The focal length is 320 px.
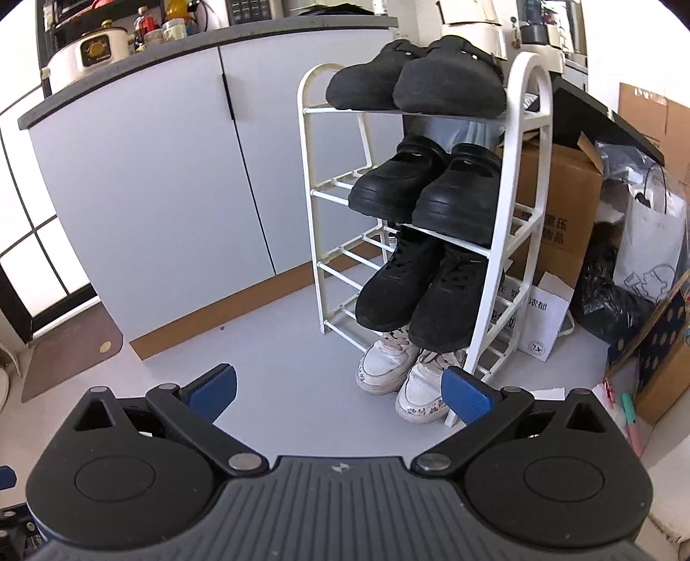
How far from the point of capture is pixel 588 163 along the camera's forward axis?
53.9cm

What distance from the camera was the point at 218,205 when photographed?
730 mm

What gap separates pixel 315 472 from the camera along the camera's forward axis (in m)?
0.054

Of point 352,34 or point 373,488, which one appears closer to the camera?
point 373,488

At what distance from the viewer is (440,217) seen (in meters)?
0.362

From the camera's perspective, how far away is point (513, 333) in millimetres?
658

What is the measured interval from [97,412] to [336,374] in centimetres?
68.2

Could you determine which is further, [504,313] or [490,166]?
[504,313]

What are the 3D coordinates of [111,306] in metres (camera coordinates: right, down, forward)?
(-0.618, 0.040, 0.690)

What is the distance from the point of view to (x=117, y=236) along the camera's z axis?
62.2cm

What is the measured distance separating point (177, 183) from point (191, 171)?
0.147ft

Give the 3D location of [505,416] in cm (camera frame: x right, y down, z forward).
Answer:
(4.2, 3.3, 7.1)

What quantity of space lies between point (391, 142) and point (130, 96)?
2.377 feet

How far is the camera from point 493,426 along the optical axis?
68mm

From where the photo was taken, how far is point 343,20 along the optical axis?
60.5cm

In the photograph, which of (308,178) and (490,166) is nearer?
(490,166)

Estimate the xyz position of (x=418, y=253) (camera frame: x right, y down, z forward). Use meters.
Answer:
(0.127, -0.064, 0.530)

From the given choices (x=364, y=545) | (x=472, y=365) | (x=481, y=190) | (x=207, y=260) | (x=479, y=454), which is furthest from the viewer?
(x=207, y=260)

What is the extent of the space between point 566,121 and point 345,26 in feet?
2.015

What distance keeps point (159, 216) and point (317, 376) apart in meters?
0.541

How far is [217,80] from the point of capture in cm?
56.5

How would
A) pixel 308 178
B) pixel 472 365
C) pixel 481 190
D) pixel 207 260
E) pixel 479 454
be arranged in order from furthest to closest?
1. pixel 207 260
2. pixel 308 178
3. pixel 472 365
4. pixel 481 190
5. pixel 479 454

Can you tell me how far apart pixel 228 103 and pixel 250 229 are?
1.106ft
